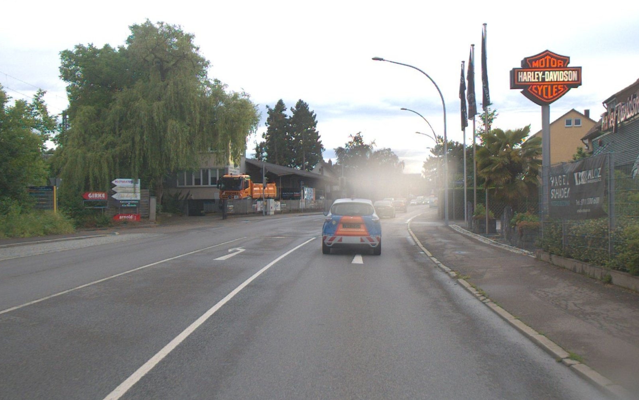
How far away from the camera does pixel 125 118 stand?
151 feet

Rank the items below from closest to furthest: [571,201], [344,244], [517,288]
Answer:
[517,288], [571,201], [344,244]

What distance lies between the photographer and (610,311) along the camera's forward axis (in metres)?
8.05

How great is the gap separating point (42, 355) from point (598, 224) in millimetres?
9440

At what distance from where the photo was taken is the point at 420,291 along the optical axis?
34.9 feet

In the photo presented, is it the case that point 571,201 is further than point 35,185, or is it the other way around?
point 35,185

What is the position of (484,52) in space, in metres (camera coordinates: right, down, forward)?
(6.68, -5.66, 25.84)

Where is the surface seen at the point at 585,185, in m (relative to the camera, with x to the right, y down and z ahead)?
(5.10, -0.26, 12.20)

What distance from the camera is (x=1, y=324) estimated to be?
745cm

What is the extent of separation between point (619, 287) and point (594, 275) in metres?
1.61

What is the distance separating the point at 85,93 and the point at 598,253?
43.2m

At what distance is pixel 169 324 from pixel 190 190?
5779 centimetres

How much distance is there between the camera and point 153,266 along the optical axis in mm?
13843

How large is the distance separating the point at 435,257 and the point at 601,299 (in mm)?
7661

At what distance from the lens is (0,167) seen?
27082 mm

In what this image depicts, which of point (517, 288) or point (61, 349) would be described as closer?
point (61, 349)

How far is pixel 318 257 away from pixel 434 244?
18.8 ft

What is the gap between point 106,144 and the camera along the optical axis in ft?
148

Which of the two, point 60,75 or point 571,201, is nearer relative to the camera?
point 571,201

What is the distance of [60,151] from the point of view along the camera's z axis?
49.1m

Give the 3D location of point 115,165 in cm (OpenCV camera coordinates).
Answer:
(-1438, -234, 4568)

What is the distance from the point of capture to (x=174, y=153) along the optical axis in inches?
1766

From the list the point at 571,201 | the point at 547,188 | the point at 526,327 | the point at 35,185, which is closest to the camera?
the point at 526,327
